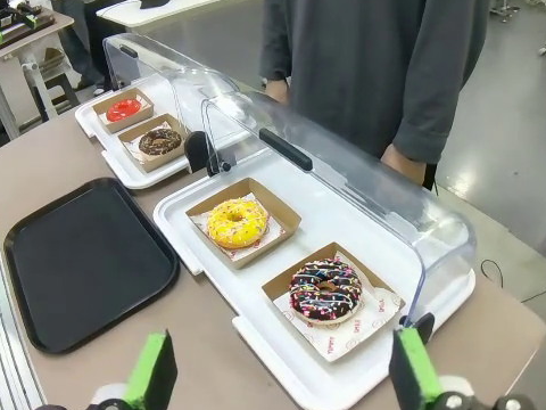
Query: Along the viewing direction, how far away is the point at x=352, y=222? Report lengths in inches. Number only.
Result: 25.2
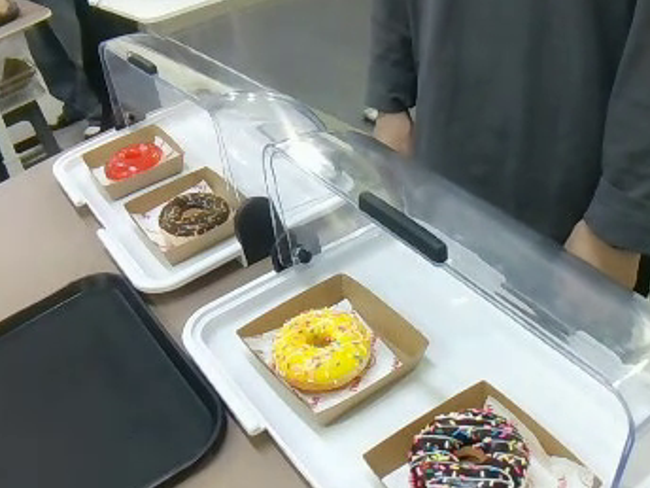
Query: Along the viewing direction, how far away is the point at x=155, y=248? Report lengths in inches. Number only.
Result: 32.0
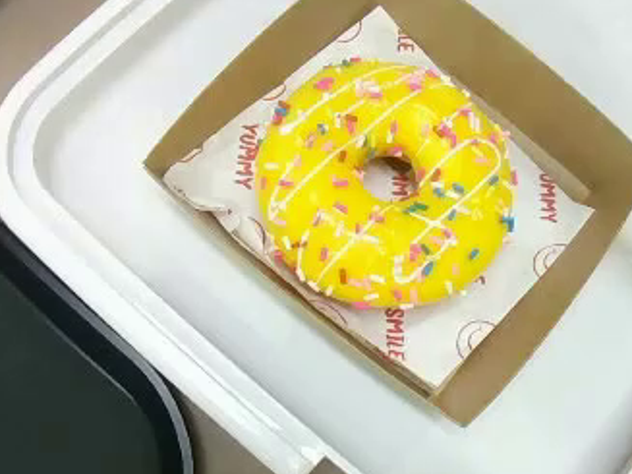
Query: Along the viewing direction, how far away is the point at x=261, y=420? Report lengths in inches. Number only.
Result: 8.8
